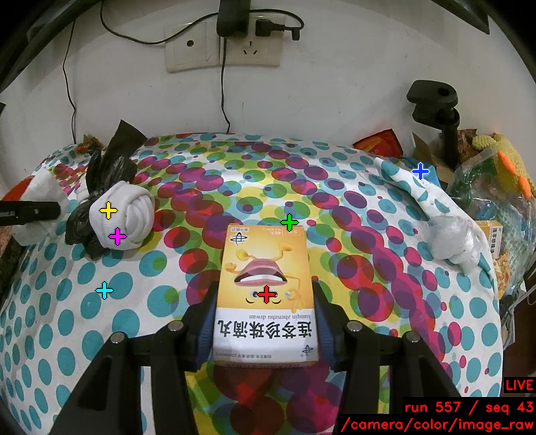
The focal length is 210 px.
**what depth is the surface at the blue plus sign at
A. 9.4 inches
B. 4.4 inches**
A.

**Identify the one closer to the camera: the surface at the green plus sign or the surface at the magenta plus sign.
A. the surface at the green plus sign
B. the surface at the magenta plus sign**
B.

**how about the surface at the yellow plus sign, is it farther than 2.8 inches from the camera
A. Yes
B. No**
A.

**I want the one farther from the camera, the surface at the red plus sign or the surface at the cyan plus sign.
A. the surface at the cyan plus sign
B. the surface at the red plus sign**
A.

